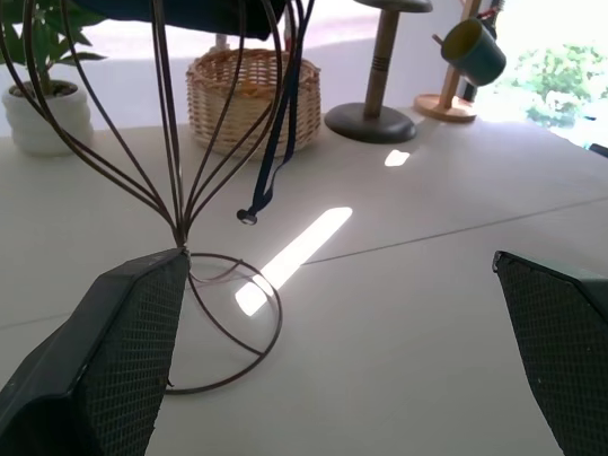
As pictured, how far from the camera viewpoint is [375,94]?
29.30 inches

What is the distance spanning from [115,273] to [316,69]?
0.649 meters

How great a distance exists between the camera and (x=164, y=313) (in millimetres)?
86

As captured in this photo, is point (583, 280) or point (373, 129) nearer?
point (583, 280)

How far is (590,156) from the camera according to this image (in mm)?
785

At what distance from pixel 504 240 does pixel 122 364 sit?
1.709 feet

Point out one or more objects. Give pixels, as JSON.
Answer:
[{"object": "potted plant", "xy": [36, 130]}]

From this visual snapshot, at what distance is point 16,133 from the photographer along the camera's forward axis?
0.590m

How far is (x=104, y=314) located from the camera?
0.067 metres

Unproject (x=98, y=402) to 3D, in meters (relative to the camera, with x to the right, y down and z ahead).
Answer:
(-0.029, 0.024, 0.061)

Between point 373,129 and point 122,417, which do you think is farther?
point 373,129

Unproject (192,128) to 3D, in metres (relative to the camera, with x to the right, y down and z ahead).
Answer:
(-0.165, -0.148, 0.656)

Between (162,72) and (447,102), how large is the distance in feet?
2.369

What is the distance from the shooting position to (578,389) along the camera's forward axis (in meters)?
0.072

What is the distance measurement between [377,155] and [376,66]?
149 millimetres

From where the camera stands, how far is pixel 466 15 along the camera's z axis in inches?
30.92

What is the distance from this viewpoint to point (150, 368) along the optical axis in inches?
3.05
